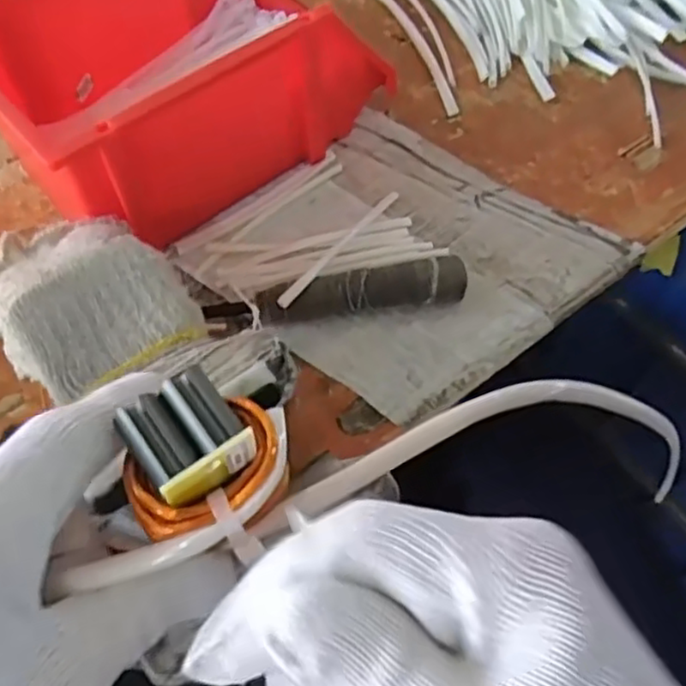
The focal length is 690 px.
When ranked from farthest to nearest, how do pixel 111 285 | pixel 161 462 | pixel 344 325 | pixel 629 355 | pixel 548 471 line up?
pixel 548 471
pixel 629 355
pixel 344 325
pixel 111 285
pixel 161 462

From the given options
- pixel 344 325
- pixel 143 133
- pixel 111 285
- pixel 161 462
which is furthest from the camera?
pixel 344 325

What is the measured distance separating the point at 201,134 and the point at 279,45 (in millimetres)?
69

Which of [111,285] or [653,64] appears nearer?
[111,285]

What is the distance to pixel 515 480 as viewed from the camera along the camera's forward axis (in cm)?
105.9

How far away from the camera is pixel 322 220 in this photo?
0.48m

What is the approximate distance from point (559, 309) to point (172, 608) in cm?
32.0

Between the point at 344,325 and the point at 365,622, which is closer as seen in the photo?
the point at 365,622

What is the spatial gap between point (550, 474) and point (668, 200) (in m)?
0.62

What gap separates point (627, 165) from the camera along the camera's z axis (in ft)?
1.69

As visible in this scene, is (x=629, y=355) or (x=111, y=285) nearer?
(x=111, y=285)

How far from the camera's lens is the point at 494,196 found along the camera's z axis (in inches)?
19.32

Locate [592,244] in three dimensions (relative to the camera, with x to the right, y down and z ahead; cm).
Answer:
(17.1, -6.8, 47.1)

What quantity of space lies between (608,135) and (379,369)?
276 millimetres

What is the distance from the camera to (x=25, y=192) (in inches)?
19.43

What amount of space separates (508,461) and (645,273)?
425mm

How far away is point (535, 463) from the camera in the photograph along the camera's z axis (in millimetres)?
1043

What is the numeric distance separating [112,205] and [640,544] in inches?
34.85

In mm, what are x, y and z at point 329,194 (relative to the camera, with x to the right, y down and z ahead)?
(-9, -106, 488)

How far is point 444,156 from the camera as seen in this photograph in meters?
0.51

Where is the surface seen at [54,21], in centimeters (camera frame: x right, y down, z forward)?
(-19.2, -21.4, 45.9)

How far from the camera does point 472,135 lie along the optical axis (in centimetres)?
52.4

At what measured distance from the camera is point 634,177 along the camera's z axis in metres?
0.51
